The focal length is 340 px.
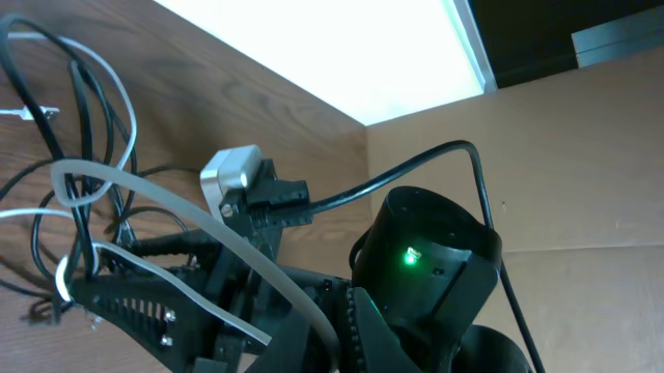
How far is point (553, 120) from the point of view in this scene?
0.784 metres

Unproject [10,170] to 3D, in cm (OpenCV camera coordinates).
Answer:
(-32.1, -1.6, 33.1)

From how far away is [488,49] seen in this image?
82.2cm

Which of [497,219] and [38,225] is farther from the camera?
[497,219]

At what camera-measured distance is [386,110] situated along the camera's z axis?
96.3 cm

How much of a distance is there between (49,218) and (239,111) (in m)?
0.334

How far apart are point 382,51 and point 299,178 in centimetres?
31.2

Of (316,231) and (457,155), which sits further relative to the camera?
(457,155)

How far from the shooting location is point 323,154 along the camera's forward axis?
2.726 ft

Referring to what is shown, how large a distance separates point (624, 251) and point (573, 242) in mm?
87

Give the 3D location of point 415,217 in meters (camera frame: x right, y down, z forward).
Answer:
(0.042, 0.015, 0.173)

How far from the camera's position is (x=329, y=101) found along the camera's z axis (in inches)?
34.47

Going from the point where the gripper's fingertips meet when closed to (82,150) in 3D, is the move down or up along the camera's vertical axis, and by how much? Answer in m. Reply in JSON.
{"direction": "up", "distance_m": 0.075}

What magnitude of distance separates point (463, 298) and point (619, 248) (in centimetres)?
75.5

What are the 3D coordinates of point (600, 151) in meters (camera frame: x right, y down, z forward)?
(0.582, -0.077, 0.730)

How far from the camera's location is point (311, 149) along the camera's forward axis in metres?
0.793

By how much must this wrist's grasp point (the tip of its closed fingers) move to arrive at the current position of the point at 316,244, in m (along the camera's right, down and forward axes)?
(-0.038, 0.094, 0.662)

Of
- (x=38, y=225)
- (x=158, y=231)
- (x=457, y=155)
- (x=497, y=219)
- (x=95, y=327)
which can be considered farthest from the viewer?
(x=457, y=155)

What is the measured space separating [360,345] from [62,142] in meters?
0.441

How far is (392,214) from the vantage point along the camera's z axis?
169mm

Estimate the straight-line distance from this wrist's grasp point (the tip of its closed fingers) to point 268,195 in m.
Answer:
0.096

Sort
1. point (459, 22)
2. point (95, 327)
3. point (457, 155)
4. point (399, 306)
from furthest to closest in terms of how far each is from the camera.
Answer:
point (457, 155)
point (459, 22)
point (95, 327)
point (399, 306)

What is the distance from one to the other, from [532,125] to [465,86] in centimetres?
18.6

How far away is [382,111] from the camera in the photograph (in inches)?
38.15

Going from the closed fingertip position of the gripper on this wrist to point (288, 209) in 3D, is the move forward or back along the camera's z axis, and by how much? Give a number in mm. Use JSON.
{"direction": "forward", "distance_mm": 101}

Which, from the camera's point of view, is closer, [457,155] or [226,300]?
[226,300]

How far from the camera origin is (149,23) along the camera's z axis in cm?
48.1
